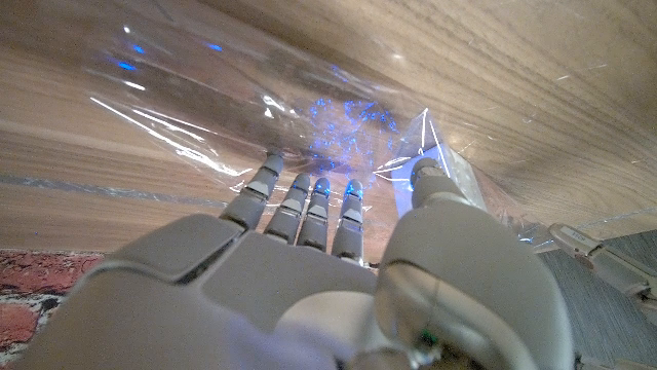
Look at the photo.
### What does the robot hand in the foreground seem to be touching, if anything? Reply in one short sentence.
Its fingers seem to be touching clear, shiny plastic film.

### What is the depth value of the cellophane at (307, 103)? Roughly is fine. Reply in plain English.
The camera sees the cellophane at (307, 103) at a depth of 12 cm.

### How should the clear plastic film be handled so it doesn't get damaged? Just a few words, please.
Gently, without pulling or tearing.

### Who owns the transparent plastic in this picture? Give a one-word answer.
Unknown

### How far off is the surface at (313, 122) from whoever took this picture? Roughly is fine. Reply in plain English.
Relative to the camera, the surface at (313, 122) sits at a depth of 14 cm.

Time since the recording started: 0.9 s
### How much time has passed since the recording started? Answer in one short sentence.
The recording started 0.9 s ago.

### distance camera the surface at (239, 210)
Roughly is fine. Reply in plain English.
The estimated depth of the surface at (239, 210) from the camera is 10 cm.

